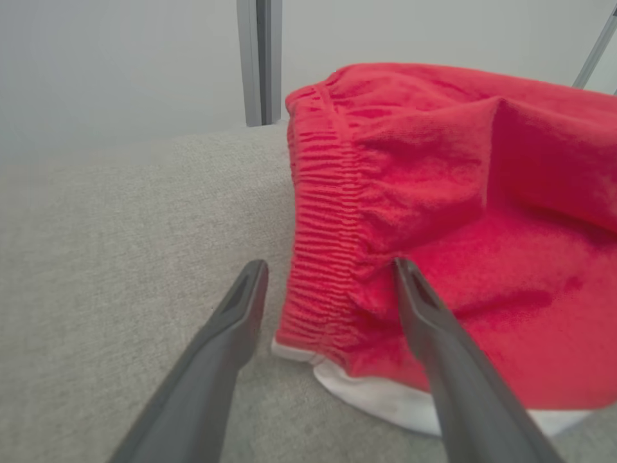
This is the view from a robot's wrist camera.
Could you estimate how far pixel x=160, y=370 is from the camera? (Unit: centimetres)
10.8
Could you estimate how far pixel x=105, y=16 is from the camera? (Unit: centimetres)
40.4
Could you estimate how far the garment at pixel x=504, y=224 is from the camera? (Unit: centimetres)
12.8
Could you estimate how far pixel x=233, y=27 is from the camera? (Unit: centimetres)
47.4
Could you estimate how far pixel x=498, y=19 is from the camera? (Unit: centimetres)
64.5
Could you estimate how far pixel x=558, y=348 is from the camera? (Unit: centimetres)
10.9
Compute the depth of pixel x=433, y=164 in camera coordinates. (Unit: centimetres)
10.8
In this picture, how far from the camera is pixel x=384, y=97? (Unit: centimetres)
12.0
